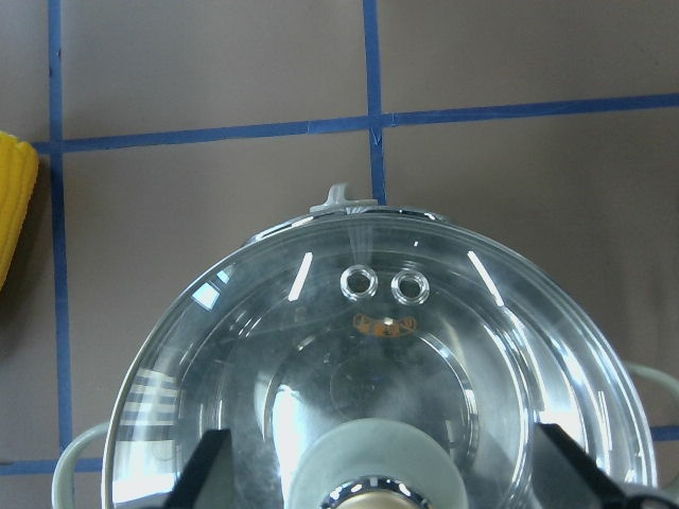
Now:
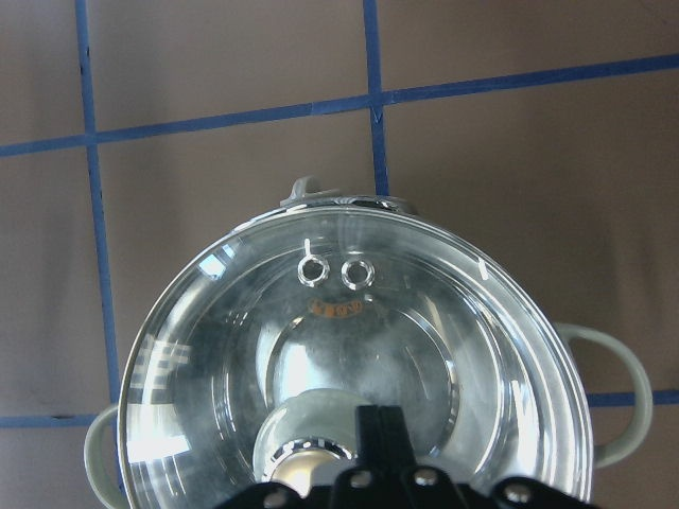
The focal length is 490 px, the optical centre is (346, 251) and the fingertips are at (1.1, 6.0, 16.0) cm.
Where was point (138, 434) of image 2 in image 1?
[126, 472]
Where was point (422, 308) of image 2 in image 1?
[442, 333]
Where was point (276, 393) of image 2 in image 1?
[275, 430]
